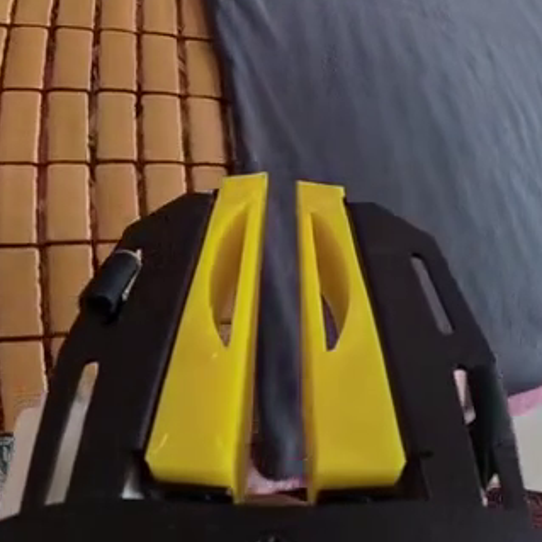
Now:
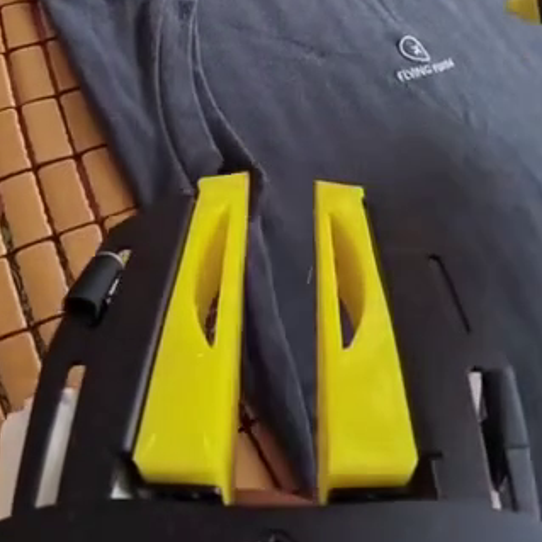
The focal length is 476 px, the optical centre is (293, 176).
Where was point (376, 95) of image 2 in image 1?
out of view
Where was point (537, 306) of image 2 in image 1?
[463, 112]
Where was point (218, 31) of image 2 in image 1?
out of view
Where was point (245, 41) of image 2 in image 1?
out of view
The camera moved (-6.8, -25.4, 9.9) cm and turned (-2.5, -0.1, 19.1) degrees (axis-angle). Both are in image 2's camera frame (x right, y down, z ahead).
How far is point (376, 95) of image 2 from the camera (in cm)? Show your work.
In image 1: out of view, so can't triangulate
Depth ~ 43.0 cm
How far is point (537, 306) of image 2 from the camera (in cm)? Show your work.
In image 1: (463, 112)
Lens distortion: too large to triangulate
Depth ~ 37.2 cm
